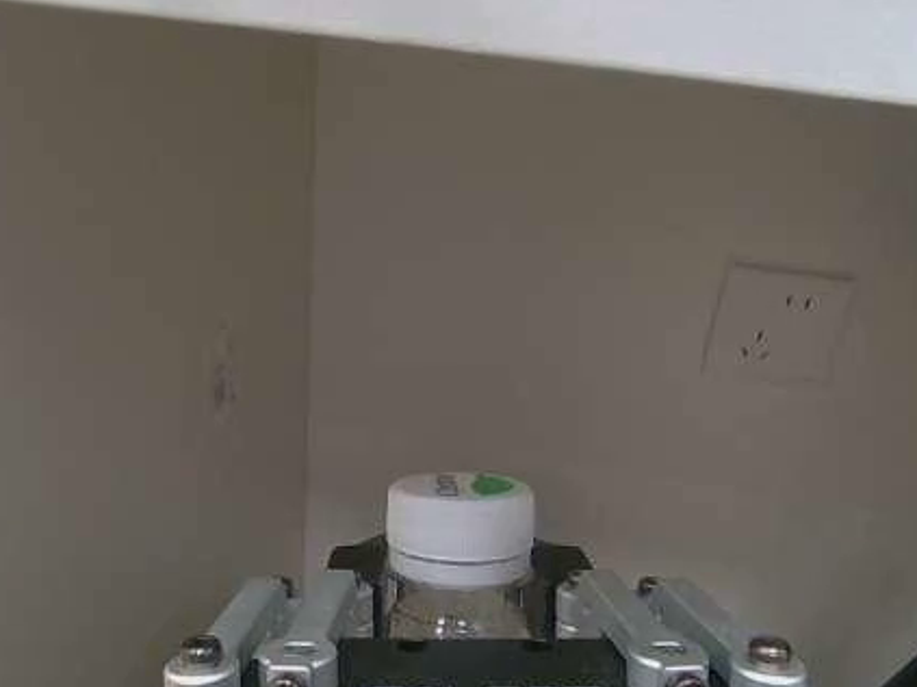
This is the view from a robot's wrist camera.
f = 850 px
Would the socket at <781, 323> make it through a 20 centimetres-wide passage? Answer: yes
Work out how far the socket at <781, 323> is from the camera's viewpoint. In centimetres, please. Just the number. Answer: 55.6
